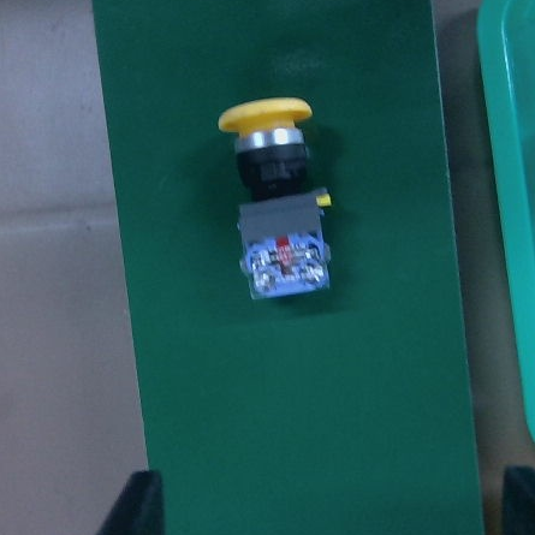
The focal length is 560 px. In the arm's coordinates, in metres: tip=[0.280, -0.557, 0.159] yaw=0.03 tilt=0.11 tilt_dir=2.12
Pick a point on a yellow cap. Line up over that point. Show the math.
Yellow cap: pixel (274, 112)
Spot straight below the gripper: (327, 412)
Offset right in the picture ≈ -0.019 m
Offset up in the picture ≈ 0.127 m
Picture right, in the arm's axes = (cos(yaw), sin(yaw)) = (cos(0.03), sin(0.03)) = (1.000, 0.030)
Picture up, in the arm's axes = (-sin(yaw), cos(yaw)) = (-0.030, 1.000)
Move = offset right * picture right + offset up * picture up = -0.019 * (1.000, 0.030) + 0.127 * (-0.030, 1.000) = (-0.023, 0.126) m
Target = tip + move = (0.280, -0.557) + (-0.023, 0.126) = (0.257, -0.431) m
Length of the move = sqrt((-0.023)^2 + 0.126^2) = 0.128 m
Lined up before moving (within 0.02 m)? 0.128 >= 0.02, so no
